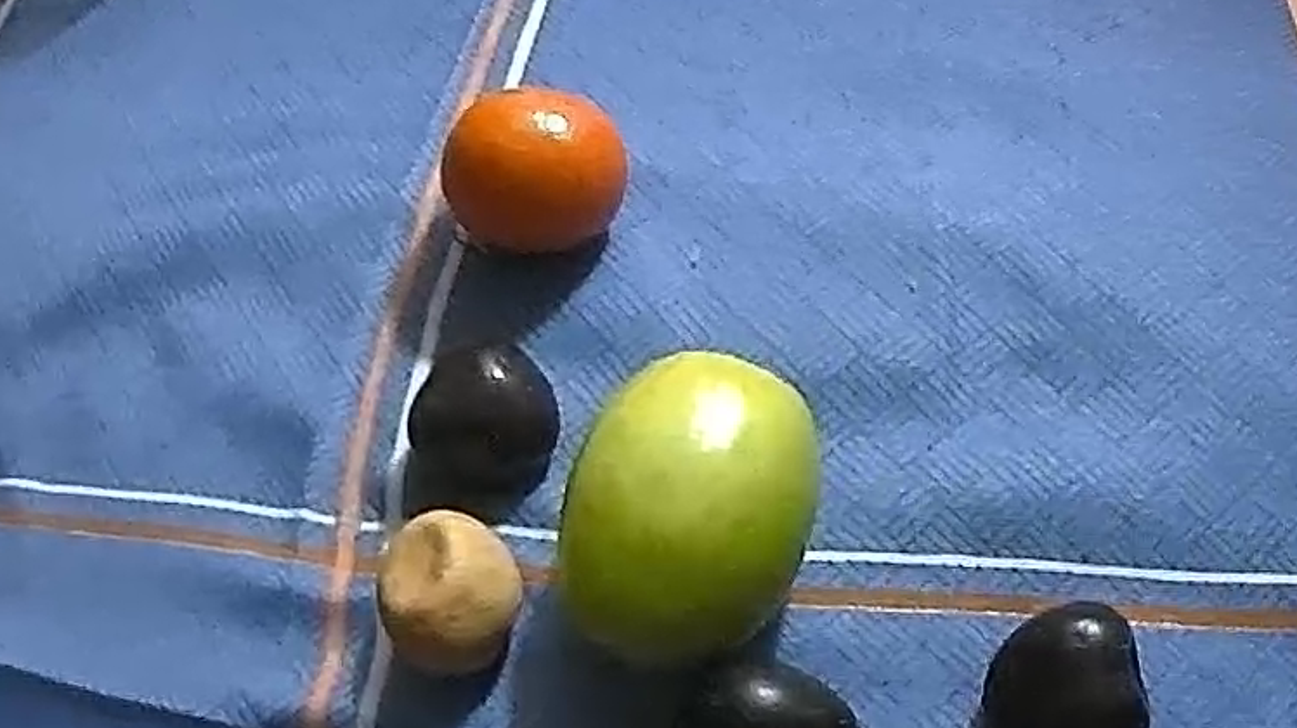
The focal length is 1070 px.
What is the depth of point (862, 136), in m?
0.22
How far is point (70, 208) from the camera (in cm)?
21.8
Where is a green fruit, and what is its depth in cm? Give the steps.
Pixel: (687, 505)
Opposite edges: (649, 660), (726, 356)
Span in the image = √((726 − 649)² + (660 − 356)²) = 314 px
Actual span ≈ 4.8 cm
Distance = focal length × actual span / span in the image = 1070 × 4.8 / 314 = 16.4 cm
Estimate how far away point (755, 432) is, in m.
0.16
